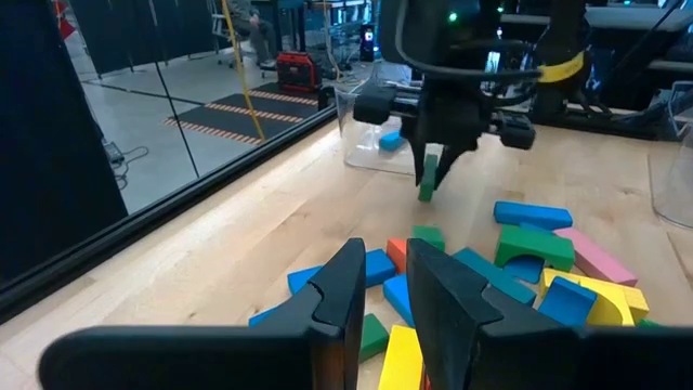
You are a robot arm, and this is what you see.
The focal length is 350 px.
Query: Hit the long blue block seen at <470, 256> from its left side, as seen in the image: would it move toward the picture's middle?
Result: No.
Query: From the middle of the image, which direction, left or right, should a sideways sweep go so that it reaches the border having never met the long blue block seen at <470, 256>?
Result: Left.
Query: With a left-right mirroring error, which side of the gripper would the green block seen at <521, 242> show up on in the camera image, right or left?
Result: Left.
